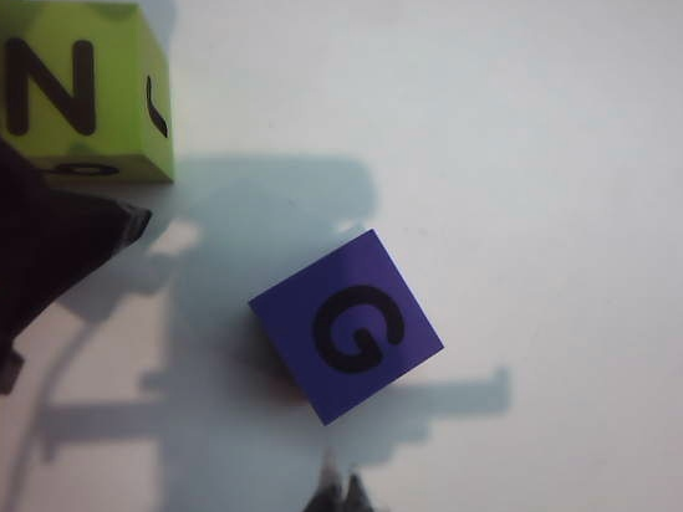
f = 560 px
Tell me if the tool tip is pointed at the purple block at (x=345, y=322) with no more than 5 cm of miss. (yes/no) Yes
How far must you still advance to be level with the purple block at (x=345, y=322) in cm? Just the number. 9.5
